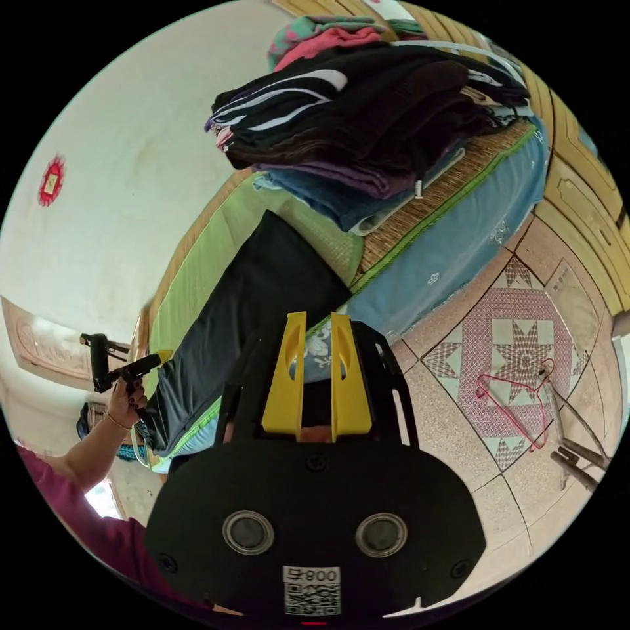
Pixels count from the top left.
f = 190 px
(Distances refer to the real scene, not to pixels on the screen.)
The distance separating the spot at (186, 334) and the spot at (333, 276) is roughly 67.9 cm.
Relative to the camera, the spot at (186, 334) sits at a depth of 66.9 cm.
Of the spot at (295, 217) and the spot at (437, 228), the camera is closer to the spot at (437, 228).
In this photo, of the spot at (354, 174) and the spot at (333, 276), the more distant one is the spot at (333, 276).
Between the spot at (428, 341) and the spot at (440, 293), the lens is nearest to the spot at (440, 293).
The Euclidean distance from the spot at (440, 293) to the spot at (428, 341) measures 54.2 cm.
